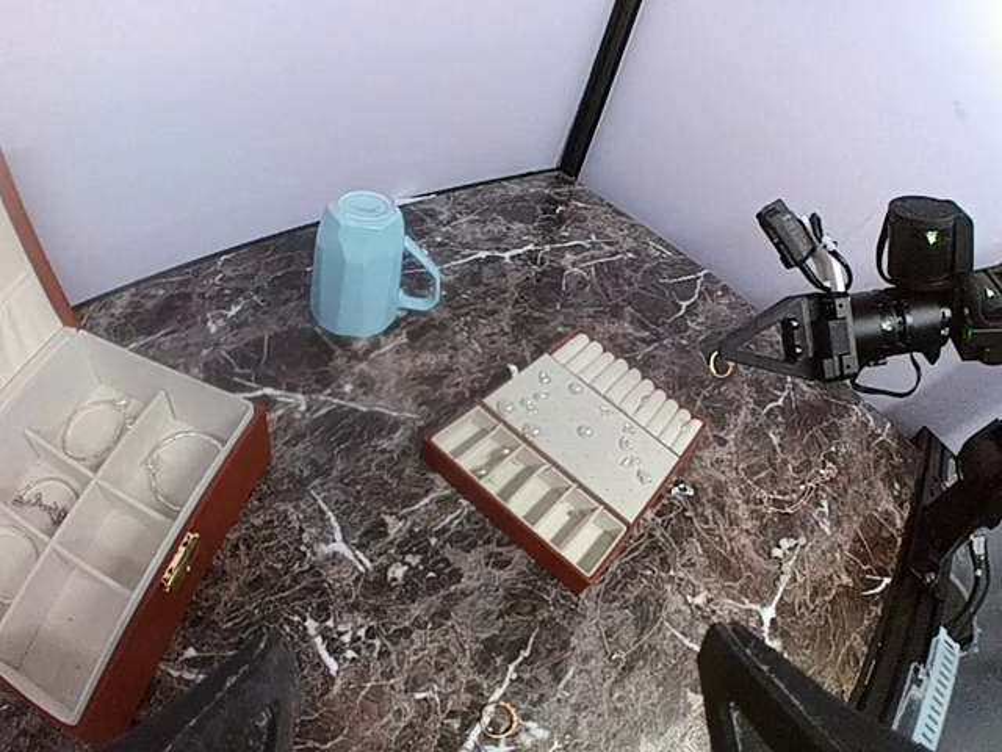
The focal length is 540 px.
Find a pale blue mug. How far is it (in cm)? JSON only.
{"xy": [356, 296], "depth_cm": 43.6}
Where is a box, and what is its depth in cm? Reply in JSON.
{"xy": [575, 445], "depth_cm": 41.0}
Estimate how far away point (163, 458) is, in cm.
33.3
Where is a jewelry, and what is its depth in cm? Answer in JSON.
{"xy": [162, 445], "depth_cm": 33.6}
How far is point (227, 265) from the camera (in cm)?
49.5
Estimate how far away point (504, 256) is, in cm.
61.4
